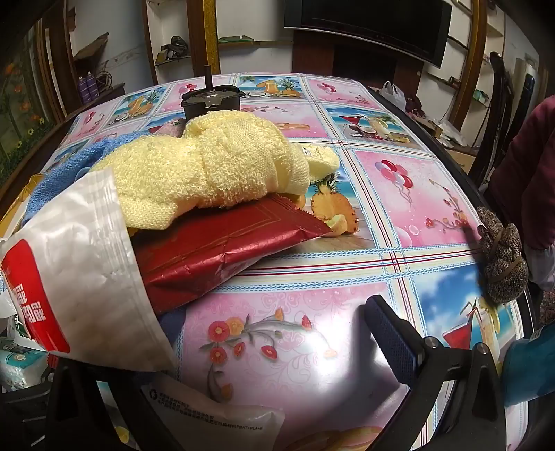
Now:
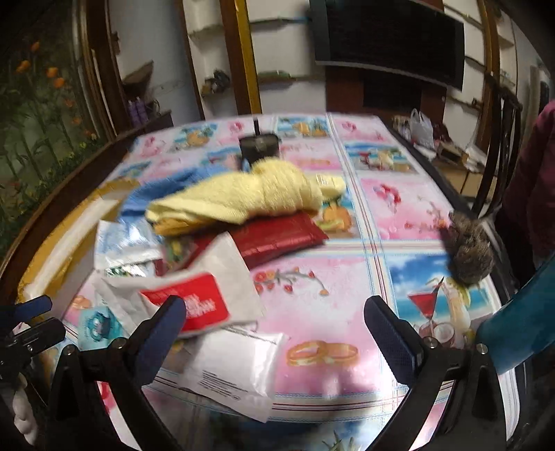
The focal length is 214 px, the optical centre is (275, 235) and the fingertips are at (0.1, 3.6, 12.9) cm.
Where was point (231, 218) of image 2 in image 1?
[145, 219]
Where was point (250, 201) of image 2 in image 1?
[179, 182]
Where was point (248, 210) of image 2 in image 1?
[175, 201]
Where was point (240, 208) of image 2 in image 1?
[159, 198]
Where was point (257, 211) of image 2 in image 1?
[194, 201]
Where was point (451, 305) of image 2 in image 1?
[484, 335]
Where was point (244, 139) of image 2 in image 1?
[190, 96]
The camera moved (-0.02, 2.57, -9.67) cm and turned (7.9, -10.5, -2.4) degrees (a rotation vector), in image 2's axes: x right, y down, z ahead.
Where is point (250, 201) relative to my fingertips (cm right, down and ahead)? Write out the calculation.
Same point in image 1: (179, 182)
Lens distortion: small
Without the rotation = (179, 182) rotated by (-7.9, 10.5, 2.4) degrees = (226, 212)
Parallax in x = 226 - 250 = -24 px
Pixels from centre = 226 - 275 = -49 px
Depth = (focal length × move right - pixels from centre × move ahead) / parallax = (214 × (-0.02) - (-49) × (-9.67)) / (-24) = (-4.28 - 473.83) / (-24) = -478.11 / (-24) = 19.9 cm
Right of the camera = (x - centre x) × depth / focal length = (250 - 275) × 19.9 / 214 = -2.3 cm
Down from the camera = (y - centre y) × depth / focal length = (201 - 235) × 19.9 / 214 = -3.2 cm
Offset = (right, down, depth) - fingertips = (-2.3, -3.2, 19.9) - (0.1, 3.6, 12.9) = (-2.4, -6.8, 7.0) cm
Is that point where the fingertips would close? no
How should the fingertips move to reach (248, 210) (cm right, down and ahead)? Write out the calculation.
Same point in image 1: (175, 201)
Lens distortion: small
Without the rotation = (175, 201) rotated by (-7.9, 10.5, 2.4) degrees = (221, 229)
Parallax in x = 221 - 248 = -27 px
Pixels from centre = 221 - 275 = -54 px
Depth = (focal length × move right - pixels from centre × move ahead) / parallax = (214 × (-0.02) - (-54) × (-9.67)) / (-27) = (-4.28 - 522.18) / (-27) = -526.46 / (-27) = 19.5 cm
Right of the camera = (x - centre x) × depth / focal length = (248 - 275) × 19.5 / 214 = -2.5 cm
Down from the camera = (y - centre y) × depth / focal length = (210 - 235) × 19.5 / 214 = -2.3 cm
Offset = (right, down, depth) - fingertips = (-2.5, -2.3, 19.5) - (0.1, 3.6, 12.9) = (-2.6, -5.9, 6.6) cm
Is that point where the fingertips would close? no
